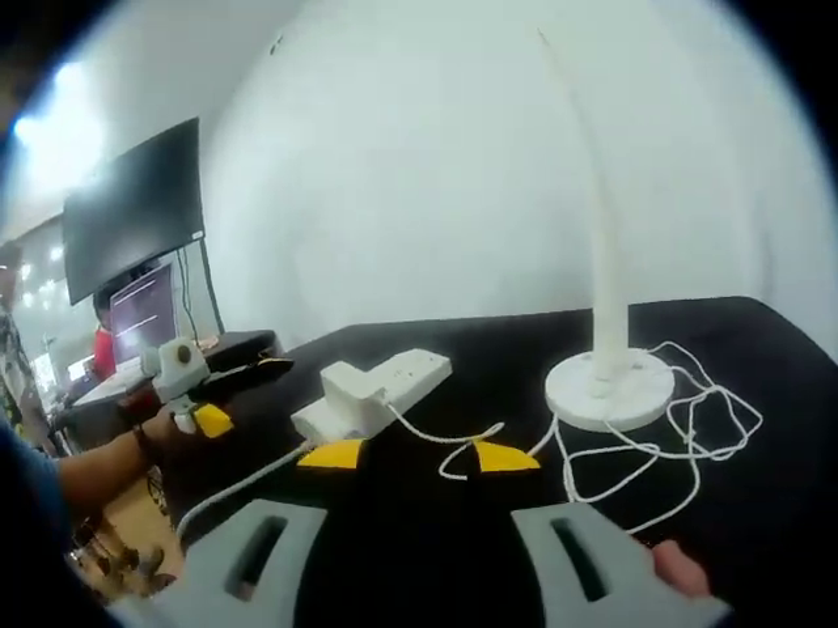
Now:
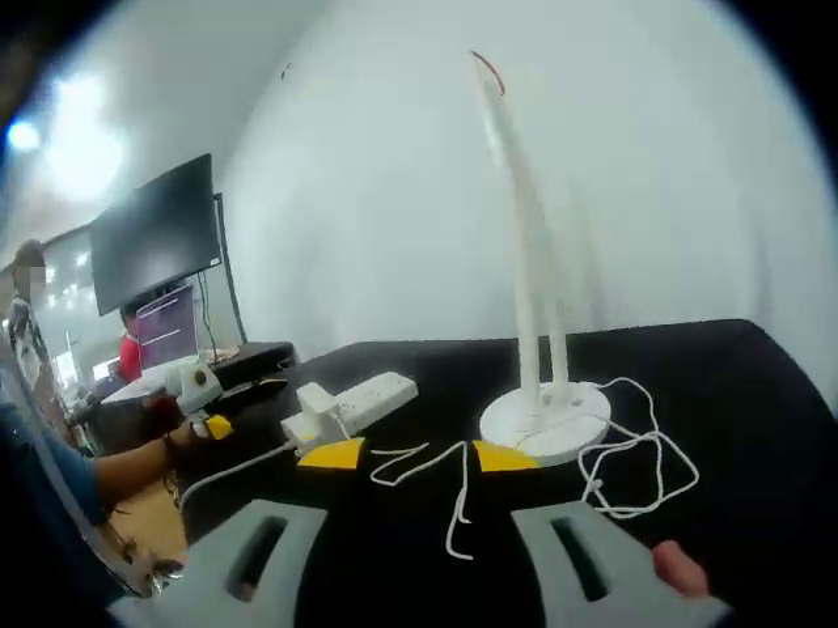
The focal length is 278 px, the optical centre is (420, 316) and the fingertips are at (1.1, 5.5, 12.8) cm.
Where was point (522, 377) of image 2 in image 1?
[596, 339]
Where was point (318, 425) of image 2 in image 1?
[356, 414]
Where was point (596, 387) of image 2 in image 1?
[648, 353]
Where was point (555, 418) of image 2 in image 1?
[624, 380]
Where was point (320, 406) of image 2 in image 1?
[354, 389]
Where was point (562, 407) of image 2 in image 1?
[625, 371]
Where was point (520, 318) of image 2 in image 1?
[596, 280]
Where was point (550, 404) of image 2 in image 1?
[615, 368]
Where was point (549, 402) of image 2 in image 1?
[614, 366]
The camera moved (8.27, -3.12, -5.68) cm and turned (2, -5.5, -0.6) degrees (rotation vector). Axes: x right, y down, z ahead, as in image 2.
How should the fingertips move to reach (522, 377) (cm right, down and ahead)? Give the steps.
Match in image 1: (596, 339)
Lens distortion: too large to triangulate
Depth by eye ~ 25.6 cm
Right of the camera ~ 10.1 cm
Down from the camera ~ 6.0 cm
Offset = (right, down, depth) - fingertips = (10.1, 6.0, 25.6) - (1.1, 5.5, 12.8) = (9.0, 0.5, 12.8) cm
Between the fingers? no
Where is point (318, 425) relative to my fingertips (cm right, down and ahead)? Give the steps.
Match in image 1: (356, 414)
Lens distortion: too large to triangulate
Depth by eye ~ 29.3 cm
Right of the camera ~ -11.9 cm
Down from the camera ~ 12.8 cm
Offset = (right, down, depth) - fingertips = (-11.9, 12.8, 29.3) - (1.1, 5.5, 12.8) = (-13.0, 7.3, 16.5) cm
Between the fingers? no
